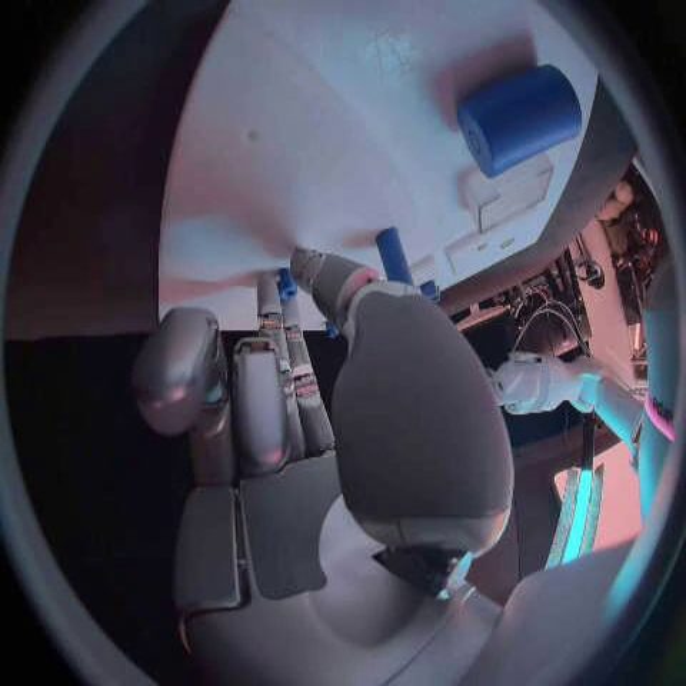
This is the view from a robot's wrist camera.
the depth at the spot at pixel column 243, row 325 in inches? Format: JSON
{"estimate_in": 8.5}
Is the spot at pixel column 215, row 303 further away from the camera than the spot at pixel column 286, row 173? Format: JSON
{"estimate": true}
I need the actual distance from the spot at pixel column 205, row 230 to the spot at pixel column 469, row 167, not the on-screen one. In inches, please. Format: JSON
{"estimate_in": 6.5}
depth of the spot at pixel column 245, row 205
In inches, please. Format: JSON
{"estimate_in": 3.2}
Please determine how far apart the spot at pixel column 215, row 303 and the spot at pixel column 245, row 205 are. In inches, please. Format: JSON
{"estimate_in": 3.8}
Looking at this photo, is the spot at pixel column 205, row 230 or the spot at pixel column 442, row 227 farther from where the picture was taken? Format: JSON
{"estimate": "spot at pixel column 442, row 227"}
